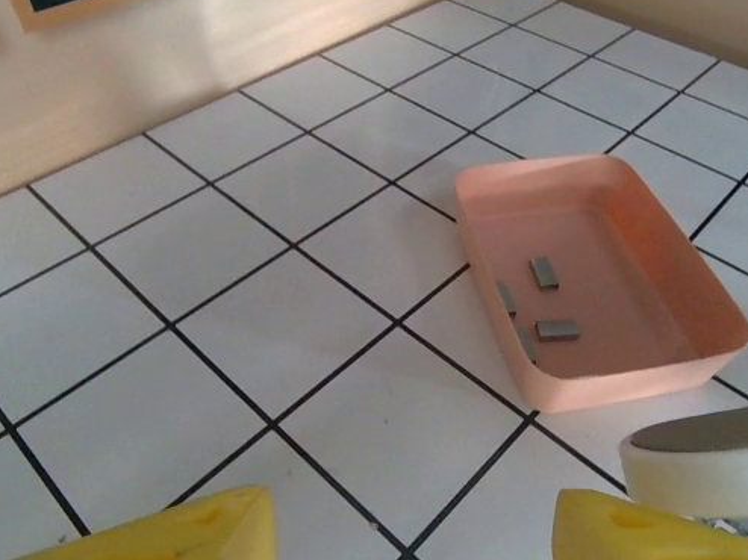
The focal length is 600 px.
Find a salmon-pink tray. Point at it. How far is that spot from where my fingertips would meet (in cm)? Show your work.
Where the fingertips would meet: pixel (413, 516), depth ≈ 9.4 cm
Salmon-pink tray: pixel (710, 312), depth ≈ 35.0 cm
Forward = object depth − fingertip depth = 35.0 − 9.4 = 25.6 cm
Right of the fingertips ≈ 17.8 cm
Down from the fingertips ≈ -2.6 cm
Total distance = √(forward² + right² + down²) = √(25.6² + 17.8² + (-2.6)²) = 31.3 cm
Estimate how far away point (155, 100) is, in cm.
50.8
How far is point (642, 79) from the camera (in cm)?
59.0
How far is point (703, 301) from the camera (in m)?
0.355
